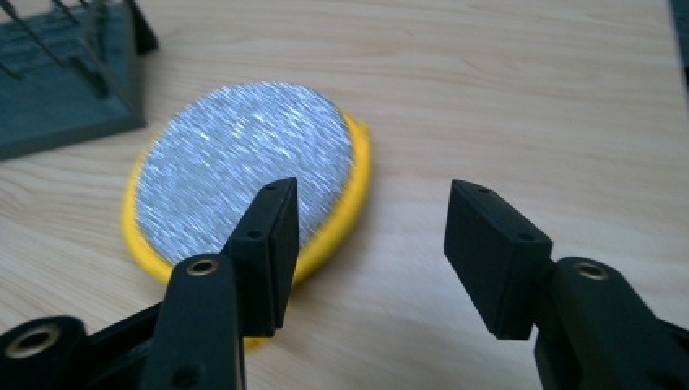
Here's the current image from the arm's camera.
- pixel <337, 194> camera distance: 14.9 cm.
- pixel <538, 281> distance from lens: 7.4 cm.
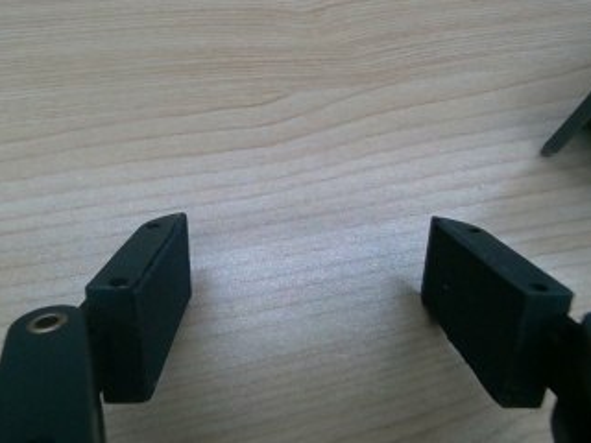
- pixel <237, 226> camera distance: 11.8 cm.
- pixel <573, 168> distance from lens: 13.5 cm.
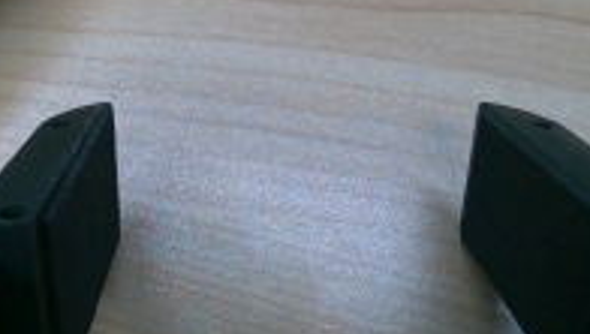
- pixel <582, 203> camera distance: 7.3 cm.
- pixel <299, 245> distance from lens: 11.3 cm.
